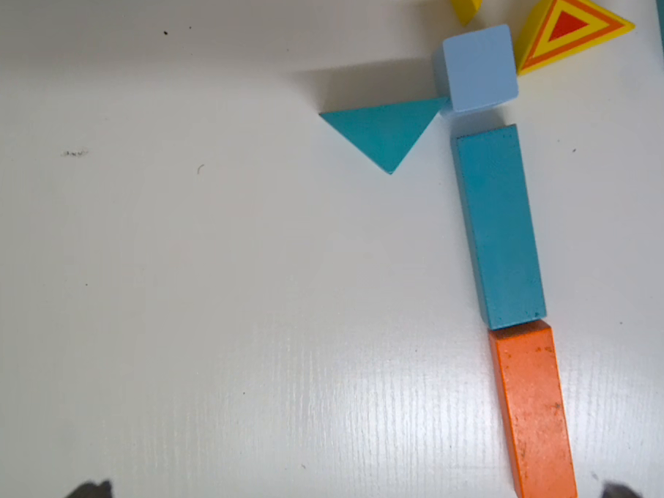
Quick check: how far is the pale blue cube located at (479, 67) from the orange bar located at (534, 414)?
16.2 cm

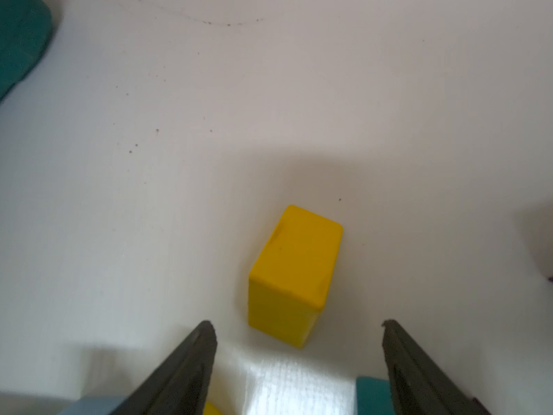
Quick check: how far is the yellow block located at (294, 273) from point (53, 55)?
19.7 cm

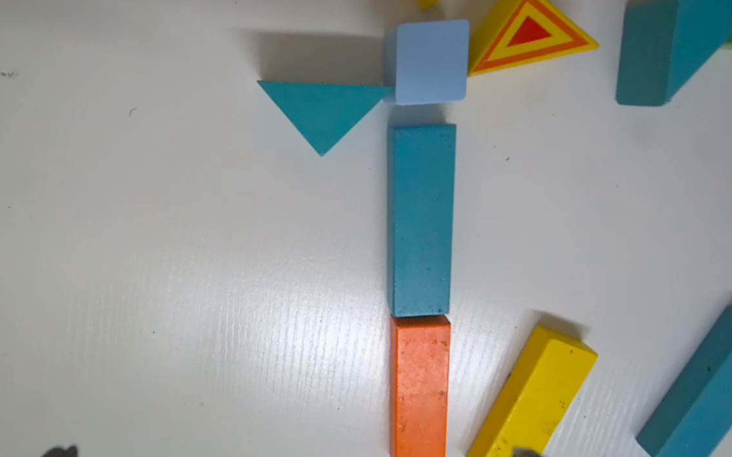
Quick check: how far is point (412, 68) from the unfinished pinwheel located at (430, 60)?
0.8 cm

